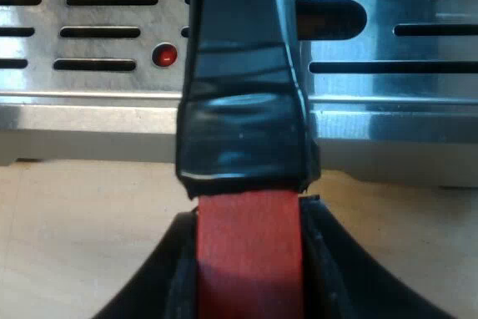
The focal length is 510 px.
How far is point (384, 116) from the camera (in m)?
0.193
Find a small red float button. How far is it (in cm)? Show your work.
Position in the image: (164, 55)
Edge pixels: (152, 55), (177, 55)
Size in the image = 177 - 152 = 25 px
Real size ~ 1.1 cm
Distance from the camera = focal length * real size / size in the image = 510 * 1.1 / 25 = 22.4 cm
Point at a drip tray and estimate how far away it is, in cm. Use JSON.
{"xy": [89, 18], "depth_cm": 22.7}
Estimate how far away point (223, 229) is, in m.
0.093
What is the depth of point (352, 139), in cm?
19.8
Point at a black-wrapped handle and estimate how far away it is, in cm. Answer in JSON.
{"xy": [244, 68], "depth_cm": 11.1}
